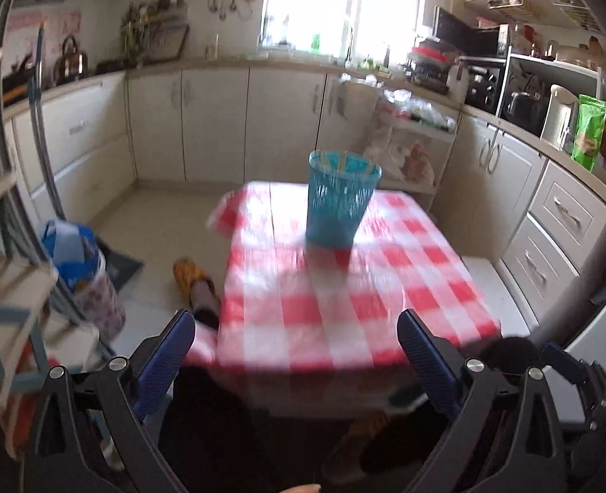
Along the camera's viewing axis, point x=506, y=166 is 75.5 centimeters out.
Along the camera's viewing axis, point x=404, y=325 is 10.7 centimeters out.
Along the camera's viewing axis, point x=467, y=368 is 6.5 centimeters out.
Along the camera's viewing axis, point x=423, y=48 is 101.5 centimeters out.
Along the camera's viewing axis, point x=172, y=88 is 101.6 centimeters out.
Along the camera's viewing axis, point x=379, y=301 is 40.2 centimeters out.
